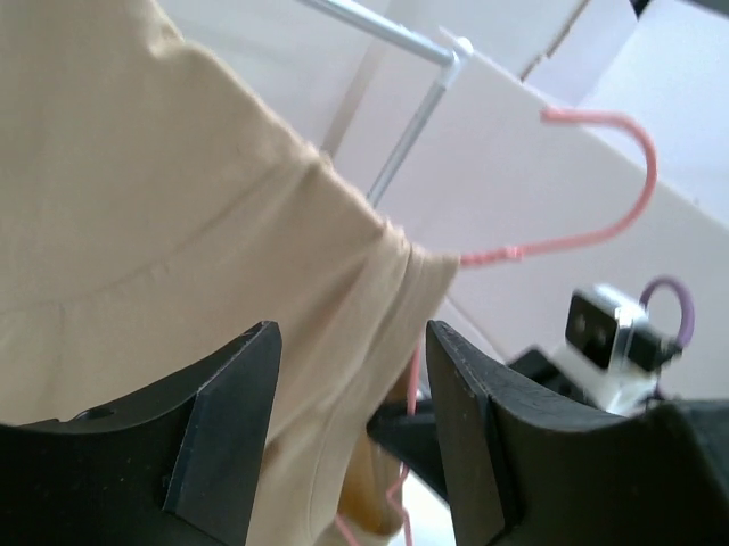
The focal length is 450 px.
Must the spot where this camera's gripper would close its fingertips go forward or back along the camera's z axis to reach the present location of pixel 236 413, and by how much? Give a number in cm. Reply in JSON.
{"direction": "back", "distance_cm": 4.8}

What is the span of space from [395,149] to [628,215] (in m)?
0.36

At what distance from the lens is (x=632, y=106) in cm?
166.1

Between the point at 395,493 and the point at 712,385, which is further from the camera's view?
the point at 712,385

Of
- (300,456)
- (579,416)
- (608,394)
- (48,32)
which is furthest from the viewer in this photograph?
(608,394)

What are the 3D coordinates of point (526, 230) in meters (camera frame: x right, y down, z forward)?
(0.269, -0.083, 0.752)

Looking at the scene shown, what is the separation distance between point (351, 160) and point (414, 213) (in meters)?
0.19

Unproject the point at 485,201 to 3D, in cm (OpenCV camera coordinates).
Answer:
(20.9, -13.7, 78.7)

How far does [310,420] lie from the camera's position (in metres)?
0.22

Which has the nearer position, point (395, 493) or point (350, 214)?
point (350, 214)

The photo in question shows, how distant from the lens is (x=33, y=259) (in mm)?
214

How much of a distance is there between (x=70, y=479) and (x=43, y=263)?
20.8 cm

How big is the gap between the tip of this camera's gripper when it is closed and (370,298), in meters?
0.05

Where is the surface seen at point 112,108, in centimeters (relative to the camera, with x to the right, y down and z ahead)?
(-10.7, -7.1, 18.4)

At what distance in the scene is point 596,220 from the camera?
0.69 meters

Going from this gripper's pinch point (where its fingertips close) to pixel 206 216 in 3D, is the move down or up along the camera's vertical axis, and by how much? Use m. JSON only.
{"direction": "up", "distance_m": 0.044}

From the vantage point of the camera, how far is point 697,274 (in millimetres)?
621

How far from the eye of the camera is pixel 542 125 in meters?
0.71

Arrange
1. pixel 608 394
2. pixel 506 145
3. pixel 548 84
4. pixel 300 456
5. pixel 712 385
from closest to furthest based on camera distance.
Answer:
pixel 300 456 < pixel 608 394 < pixel 712 385 < pixel 506 145 < pixel 548 84

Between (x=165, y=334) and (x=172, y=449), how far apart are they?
167 millimetres

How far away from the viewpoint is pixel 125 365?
228mm

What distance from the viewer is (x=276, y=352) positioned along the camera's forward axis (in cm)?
14.3

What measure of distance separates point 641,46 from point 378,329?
1.96 metres

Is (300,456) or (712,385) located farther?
(712,385)

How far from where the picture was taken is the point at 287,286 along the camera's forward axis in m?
0.21

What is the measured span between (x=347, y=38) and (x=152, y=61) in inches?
28.06

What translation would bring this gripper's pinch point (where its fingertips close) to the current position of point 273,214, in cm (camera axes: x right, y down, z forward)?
(-3.5, -4.5, 4.5)
